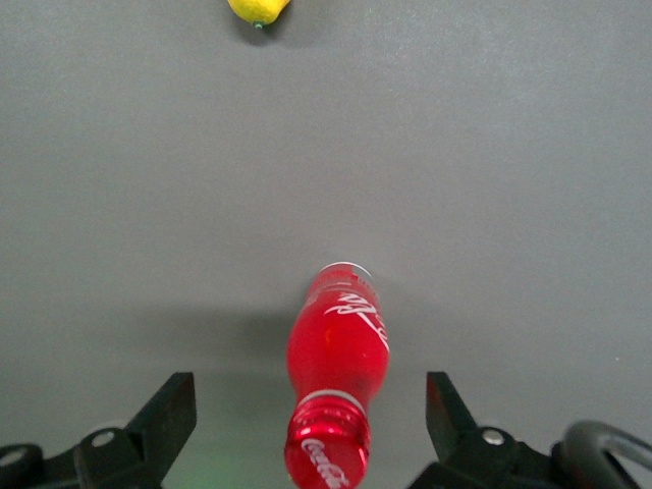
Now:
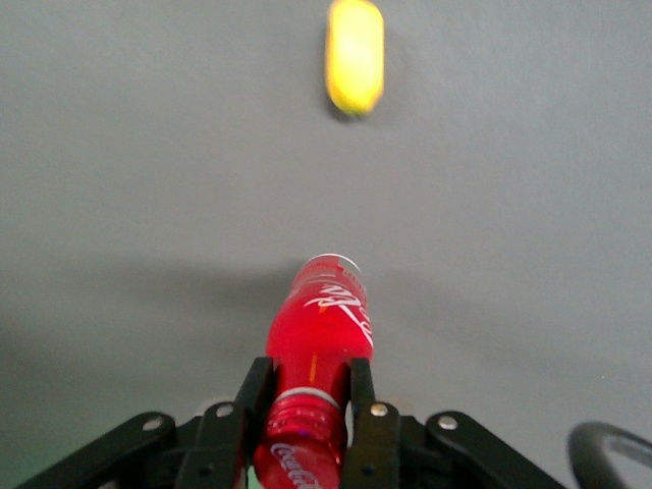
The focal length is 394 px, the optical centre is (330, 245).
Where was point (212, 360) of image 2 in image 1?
[119, 352]
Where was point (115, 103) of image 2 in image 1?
out of view
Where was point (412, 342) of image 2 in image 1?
hidden
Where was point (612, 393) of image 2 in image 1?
[634, 378]
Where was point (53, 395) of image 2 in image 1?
out of view
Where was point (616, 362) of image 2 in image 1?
[635, 335]
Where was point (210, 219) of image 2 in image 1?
[104, 173]
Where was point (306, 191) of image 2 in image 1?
[216, 130]
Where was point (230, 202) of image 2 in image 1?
[127, 149]
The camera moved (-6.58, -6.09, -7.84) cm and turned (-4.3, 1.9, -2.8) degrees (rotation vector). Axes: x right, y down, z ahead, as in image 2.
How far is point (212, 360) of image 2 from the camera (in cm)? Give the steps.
Match in image 1: (119, 352)
Lens distortion: small
Without the rotation = (119, 352) rotated by (4.3, -1.9, 2.8) degrees = (101, 312)
Parallax in x = 101 − 212 = -111 px
Pixels from centre = 101 − 330 = -229 px
Depth = (focal length × move right − pixels from centre × move ahead) ÷ parallax = (394 × (-6.58) − (-229) × (-7.84)) ÷ (-111) = (-2592.52 − 1795.36) ÷ (-111) = -4387.88 ÷ (-111) = 39.5 cm
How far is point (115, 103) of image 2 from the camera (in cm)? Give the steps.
Match in image 1: out of view, so can't triangulate
Estimated depth ≈ 33.6 cm
